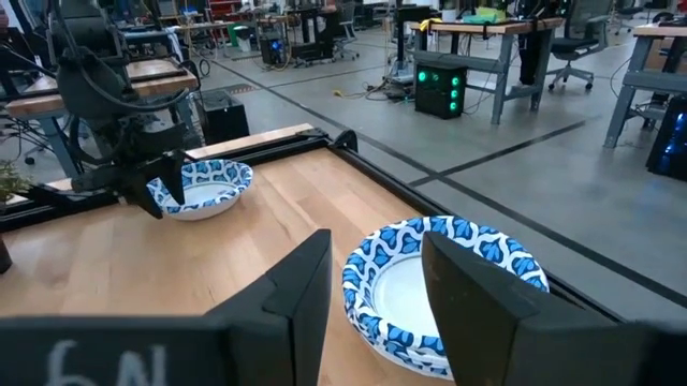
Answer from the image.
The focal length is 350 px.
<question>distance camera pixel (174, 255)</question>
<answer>about 48.8 cm</answer>
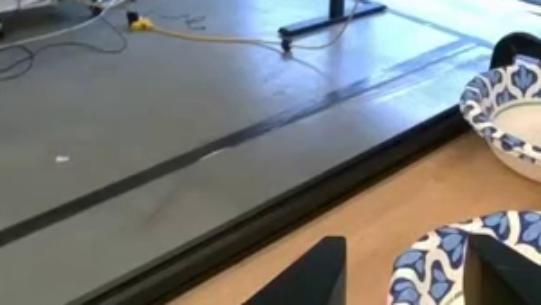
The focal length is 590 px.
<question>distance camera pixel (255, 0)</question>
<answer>about 339.0 cm</answer>
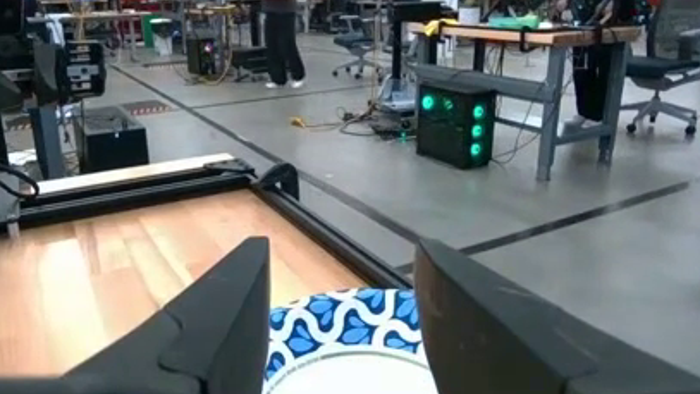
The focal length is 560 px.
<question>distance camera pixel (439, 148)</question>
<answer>about 369.3 cm</answer>
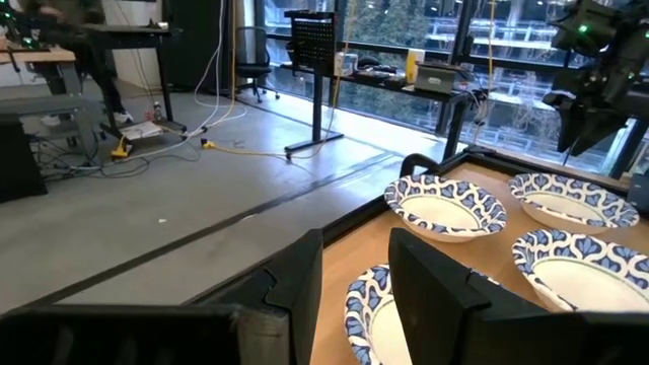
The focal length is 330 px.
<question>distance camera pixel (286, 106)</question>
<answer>about 425.6 cm</answer>
